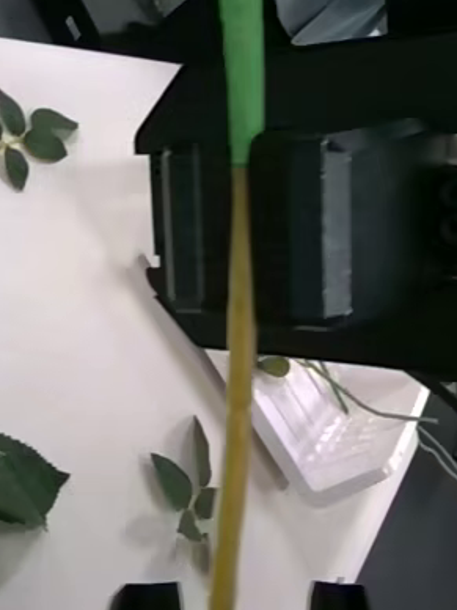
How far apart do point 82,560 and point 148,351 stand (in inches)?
8.55

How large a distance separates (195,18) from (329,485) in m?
1.20

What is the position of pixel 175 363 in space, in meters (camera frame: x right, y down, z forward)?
(-0.055, 0.061, 0.645)

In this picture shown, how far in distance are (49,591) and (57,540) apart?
3.6 centimetres

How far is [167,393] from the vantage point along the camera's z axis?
61.4 centimetres

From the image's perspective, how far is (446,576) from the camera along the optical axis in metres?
2.37

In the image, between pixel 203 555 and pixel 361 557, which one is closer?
pixel 203 555

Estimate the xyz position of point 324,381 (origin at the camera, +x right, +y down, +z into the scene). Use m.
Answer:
(0.129, 0.103, 0.832)

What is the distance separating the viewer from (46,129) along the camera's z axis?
2.158 feet

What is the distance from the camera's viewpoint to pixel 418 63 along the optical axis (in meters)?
0.11

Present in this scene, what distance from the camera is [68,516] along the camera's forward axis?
47.1 cm

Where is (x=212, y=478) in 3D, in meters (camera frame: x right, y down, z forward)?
(-0.015, 0.169, 0.603)

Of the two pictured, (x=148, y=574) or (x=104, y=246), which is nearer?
(x=148, y=574)

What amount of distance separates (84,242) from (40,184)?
0.237 feet

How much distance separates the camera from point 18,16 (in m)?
2.04

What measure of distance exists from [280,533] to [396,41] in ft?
1.96

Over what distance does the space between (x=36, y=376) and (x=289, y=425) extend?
0.33m

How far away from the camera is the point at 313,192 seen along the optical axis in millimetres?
79

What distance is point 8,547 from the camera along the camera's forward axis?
42.7 centimetres

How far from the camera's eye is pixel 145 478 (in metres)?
0.54
